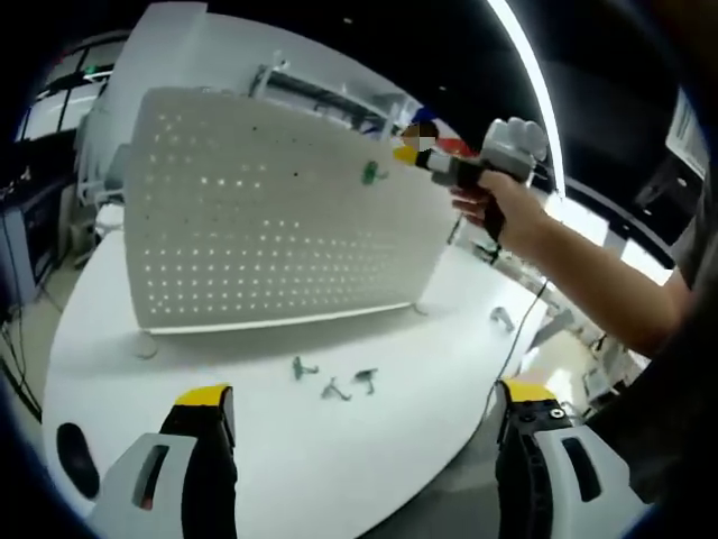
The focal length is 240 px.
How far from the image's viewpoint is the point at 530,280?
2.759 meters

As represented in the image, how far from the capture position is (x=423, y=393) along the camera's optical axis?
0.402 metres

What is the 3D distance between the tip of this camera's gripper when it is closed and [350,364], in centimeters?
31.6

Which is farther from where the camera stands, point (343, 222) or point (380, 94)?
point (380, 94)

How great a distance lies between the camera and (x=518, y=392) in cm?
8.4

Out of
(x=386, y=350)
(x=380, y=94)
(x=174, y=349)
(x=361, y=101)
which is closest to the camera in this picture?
(x=174, y=349)

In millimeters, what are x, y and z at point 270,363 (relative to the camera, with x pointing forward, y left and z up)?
(354, 150, -146)

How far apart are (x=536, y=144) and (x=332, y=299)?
0.453 m

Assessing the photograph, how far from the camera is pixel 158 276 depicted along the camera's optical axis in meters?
0.255

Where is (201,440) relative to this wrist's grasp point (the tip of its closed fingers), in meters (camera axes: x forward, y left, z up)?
(-0.075, 0.049, -0.003)

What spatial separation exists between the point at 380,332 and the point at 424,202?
313 mm

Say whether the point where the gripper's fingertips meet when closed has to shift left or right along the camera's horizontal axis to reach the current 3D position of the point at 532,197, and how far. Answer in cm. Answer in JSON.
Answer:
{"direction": "right", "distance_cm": 18.7}

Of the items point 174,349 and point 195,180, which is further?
point 174,349

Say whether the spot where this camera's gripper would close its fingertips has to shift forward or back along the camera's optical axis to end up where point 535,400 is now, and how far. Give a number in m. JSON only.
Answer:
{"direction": "back", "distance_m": 0.050}

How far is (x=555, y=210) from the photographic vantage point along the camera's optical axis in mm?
3885

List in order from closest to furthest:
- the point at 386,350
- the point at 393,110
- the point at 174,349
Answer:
1. the point at 174,349
2. the point at 386,350
3. the point at 393,110

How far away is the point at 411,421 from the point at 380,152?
1.503 ft

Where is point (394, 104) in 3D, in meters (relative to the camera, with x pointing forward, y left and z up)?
(2.291, -0.378, 2.004)

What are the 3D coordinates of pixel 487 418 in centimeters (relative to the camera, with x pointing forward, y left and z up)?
(37.2, -25.4, -29.1)

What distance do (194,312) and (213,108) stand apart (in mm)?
308

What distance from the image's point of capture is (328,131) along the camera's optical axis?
304mm

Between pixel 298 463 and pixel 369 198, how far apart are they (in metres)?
0.430

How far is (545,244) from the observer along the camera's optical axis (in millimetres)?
192

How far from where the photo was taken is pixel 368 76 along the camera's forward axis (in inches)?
94.09

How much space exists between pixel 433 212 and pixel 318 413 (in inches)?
19.19

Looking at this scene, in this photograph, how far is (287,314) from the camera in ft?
1.471

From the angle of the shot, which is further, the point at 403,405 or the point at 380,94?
the point at 380,94
